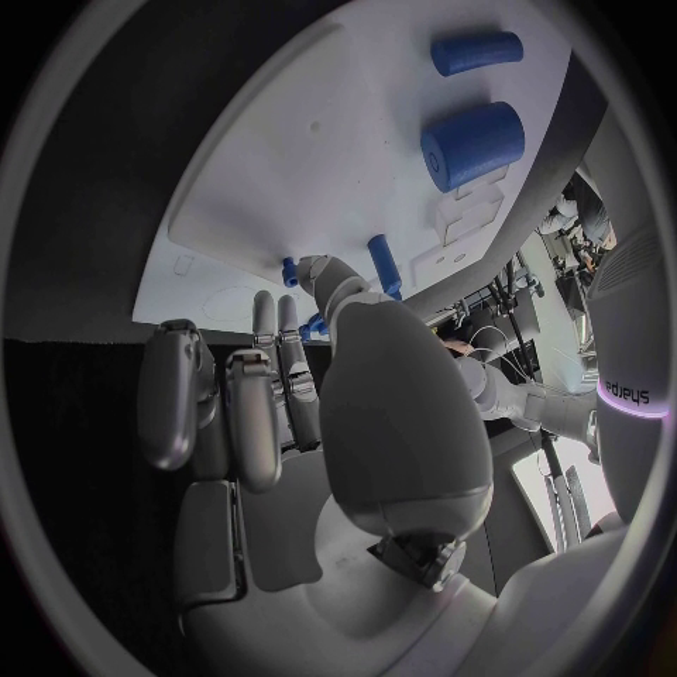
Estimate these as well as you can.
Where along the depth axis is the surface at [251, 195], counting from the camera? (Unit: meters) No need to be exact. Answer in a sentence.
The distance between the lens and the surface at [251, 195] is 0.08 meters.

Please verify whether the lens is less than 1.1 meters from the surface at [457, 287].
yes

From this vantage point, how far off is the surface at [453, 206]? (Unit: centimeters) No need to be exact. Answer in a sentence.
The z-distance from the camera to the surface at [453, 206] is 13 centimeters.

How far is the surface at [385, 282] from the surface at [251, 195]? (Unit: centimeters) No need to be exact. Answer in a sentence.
The estimated distance from the surface at [251, 195] to the surface at [385, 282] is 10 centimeters.

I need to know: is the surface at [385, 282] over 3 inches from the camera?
yes

